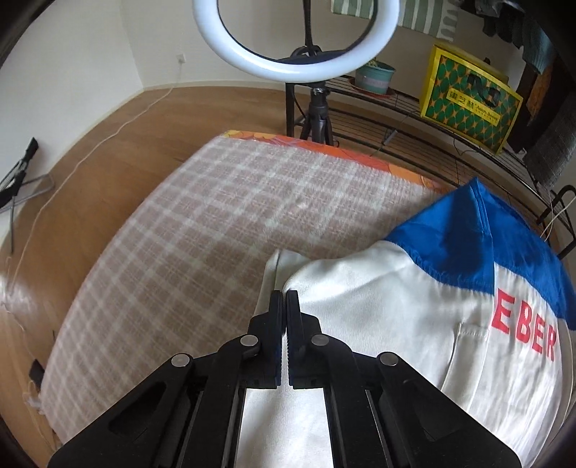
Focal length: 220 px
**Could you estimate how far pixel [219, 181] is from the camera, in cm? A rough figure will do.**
28cm, roughly.

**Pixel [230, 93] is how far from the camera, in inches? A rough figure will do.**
It's about 45in away.

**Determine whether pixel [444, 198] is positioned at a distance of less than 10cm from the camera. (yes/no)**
No

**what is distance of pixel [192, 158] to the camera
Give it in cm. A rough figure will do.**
Roughly 33cm.

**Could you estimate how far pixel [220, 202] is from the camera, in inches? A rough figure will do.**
Depth: 10in.

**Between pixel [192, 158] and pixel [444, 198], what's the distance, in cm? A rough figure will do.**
I'd say 37cm.

